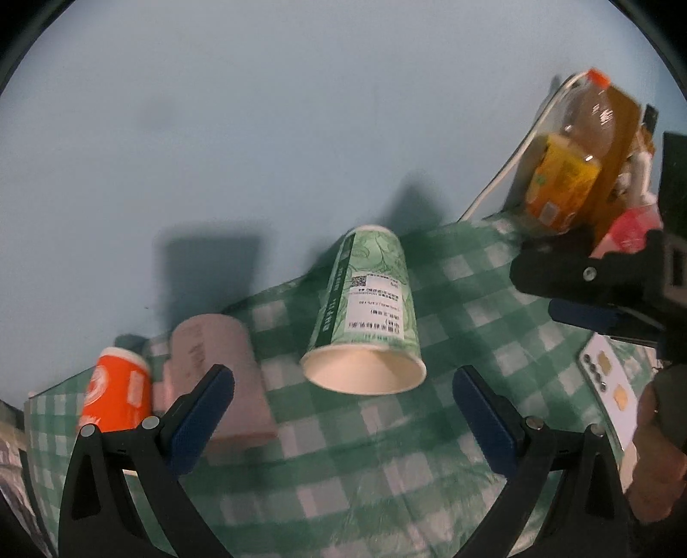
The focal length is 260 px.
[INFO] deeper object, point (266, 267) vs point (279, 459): point (266, 267)
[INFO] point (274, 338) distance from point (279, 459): 116 millimeters
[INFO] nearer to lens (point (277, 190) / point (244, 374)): point (244, 374)
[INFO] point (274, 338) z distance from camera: 249 millimeters
